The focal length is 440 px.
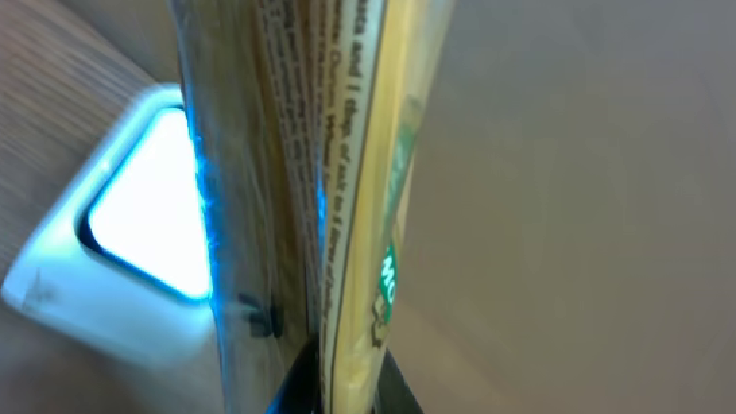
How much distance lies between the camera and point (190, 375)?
256 mm

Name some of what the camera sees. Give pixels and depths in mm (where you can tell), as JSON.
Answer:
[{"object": "white scanner", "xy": [121, 254], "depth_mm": 193}, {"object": "thin flat packet", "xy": [324, 167]}]

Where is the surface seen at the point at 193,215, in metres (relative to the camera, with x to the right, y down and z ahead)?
(-0.086, 0.004, 0.211)

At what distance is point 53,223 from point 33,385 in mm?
91

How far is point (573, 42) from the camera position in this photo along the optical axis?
208 millimetres

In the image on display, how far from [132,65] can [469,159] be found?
235 millimetres

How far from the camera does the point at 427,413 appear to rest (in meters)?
0.37

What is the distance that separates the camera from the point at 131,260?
0.20 meters

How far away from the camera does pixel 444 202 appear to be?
318 mm

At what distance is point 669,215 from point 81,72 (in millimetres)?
371

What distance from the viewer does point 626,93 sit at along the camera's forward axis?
21.9 cm

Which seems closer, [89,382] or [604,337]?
[89,382]

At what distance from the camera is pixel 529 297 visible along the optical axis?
0.37m

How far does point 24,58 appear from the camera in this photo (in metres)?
0.25

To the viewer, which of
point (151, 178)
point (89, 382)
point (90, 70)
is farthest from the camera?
point (90, 70)

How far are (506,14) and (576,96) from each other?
0.06 meters

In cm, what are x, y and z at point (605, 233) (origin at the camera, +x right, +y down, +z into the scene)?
(15.6, 1.8, 29.4)

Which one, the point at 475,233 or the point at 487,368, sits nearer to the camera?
the point at 475,233
